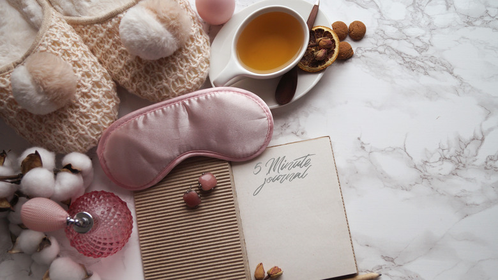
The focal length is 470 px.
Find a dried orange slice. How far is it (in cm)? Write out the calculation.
Pixel: (320, 49)
Edge pixels: (309, 71), (331, 28)
Span in pixels = sqrt((331 - 309)^2 + (71 - 28)^2) = 48 px
Real span ≈ 5.4 cm
Depth = focal length * real span / span in pixels = 470 * 5.4 / 48 = 52.9 cm
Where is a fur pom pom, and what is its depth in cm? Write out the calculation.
Pixel: (43, 83)
Edge pixels: (12, 89), (76, 77)
Span in pixels = sqrt((76 - 12)^2 + (89 - 77)^2) = 65 px
Real span ≈ 6.4 cm
Depth = focal length * real span / span in pixels = 470 * 6.4 / 65 = 46.3 cm
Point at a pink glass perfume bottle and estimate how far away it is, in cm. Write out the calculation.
Pixel: (83, 222)
Edge pixels: (21, 211), (131, 229)
Span in pixels = sqrt((131 - 21)^2 + (229 - 211)^2) = 111 px
Real span ≈ 11.7 cm
Depth = focal length * real span / span in pixels = 470 * 11.7 / 111 = 49.5 cm
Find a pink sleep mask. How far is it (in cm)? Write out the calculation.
Pixel: (184, 135)
Edge pixels: (98, 158), (269, 110)
Span in pixels = sqrt((269 - 98)^2 + (158 - 110)^2) = 178 px
Real span ≈ 19.6 cm
Depth = focal length * real span / span in pixels = 470 * 19.6 / 178 = 51.8 cm
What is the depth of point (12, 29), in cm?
52.5
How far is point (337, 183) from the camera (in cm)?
53.2
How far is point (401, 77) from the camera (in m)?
0.55
